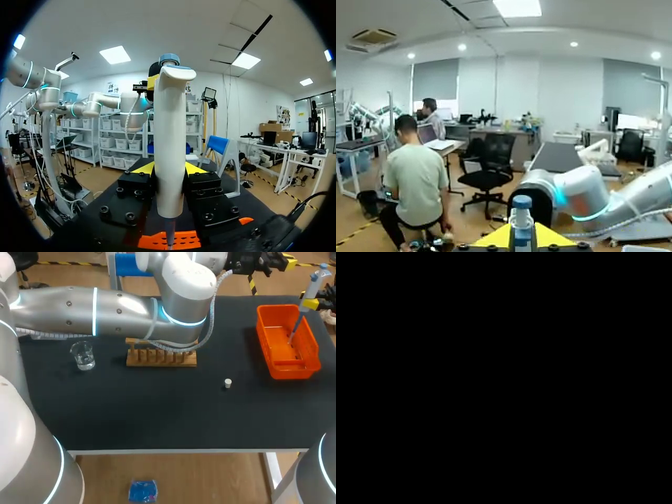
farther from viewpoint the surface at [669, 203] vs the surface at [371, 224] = The surface at [371, 224]
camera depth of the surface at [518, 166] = 12 feet
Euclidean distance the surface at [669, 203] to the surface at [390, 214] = 6 feet
